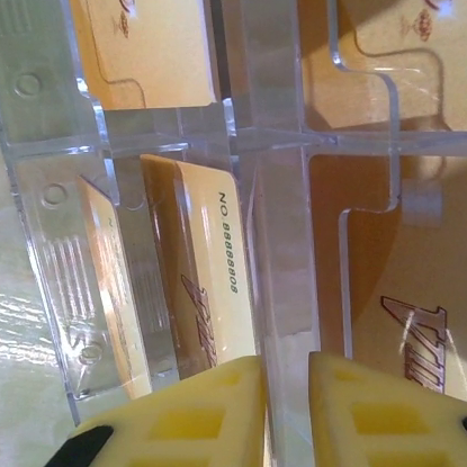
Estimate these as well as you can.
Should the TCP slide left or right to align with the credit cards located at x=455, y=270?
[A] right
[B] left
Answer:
A
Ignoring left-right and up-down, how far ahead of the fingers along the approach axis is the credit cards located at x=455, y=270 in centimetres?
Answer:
0.8 centimeters
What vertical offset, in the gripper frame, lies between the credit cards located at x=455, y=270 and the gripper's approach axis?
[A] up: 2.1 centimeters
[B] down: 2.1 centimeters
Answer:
A
